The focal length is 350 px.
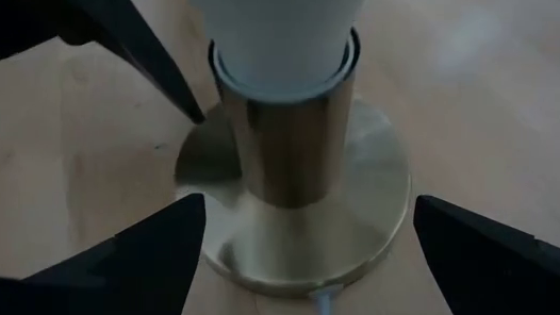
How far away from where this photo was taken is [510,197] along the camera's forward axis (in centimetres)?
14.8

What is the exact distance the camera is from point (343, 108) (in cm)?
10.9

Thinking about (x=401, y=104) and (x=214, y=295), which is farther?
(x=401, y=104)

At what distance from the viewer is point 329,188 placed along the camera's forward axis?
0.483 feet

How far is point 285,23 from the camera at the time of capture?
7.1 centimetres

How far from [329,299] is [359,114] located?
8.8cm

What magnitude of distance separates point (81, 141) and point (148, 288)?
0.445ft

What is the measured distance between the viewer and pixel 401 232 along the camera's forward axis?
143 millimetres

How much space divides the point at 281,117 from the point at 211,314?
0.081 meters

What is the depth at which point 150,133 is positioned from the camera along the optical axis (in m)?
0.178

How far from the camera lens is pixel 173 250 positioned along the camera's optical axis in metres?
0.082

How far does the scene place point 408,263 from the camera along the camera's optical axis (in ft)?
0.446

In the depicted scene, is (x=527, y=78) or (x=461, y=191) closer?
(x=461, y=191)

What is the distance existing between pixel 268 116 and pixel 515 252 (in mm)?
66

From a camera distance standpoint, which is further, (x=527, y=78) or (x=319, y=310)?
(x=527, y=78)

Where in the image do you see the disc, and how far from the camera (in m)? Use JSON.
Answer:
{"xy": [380, 187], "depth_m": 0.151}

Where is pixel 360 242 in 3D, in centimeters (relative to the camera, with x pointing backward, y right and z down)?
(-13.9, 3.2, 3.3)

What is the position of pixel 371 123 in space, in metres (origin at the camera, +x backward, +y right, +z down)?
(-0.169, 0.044, -0.016)
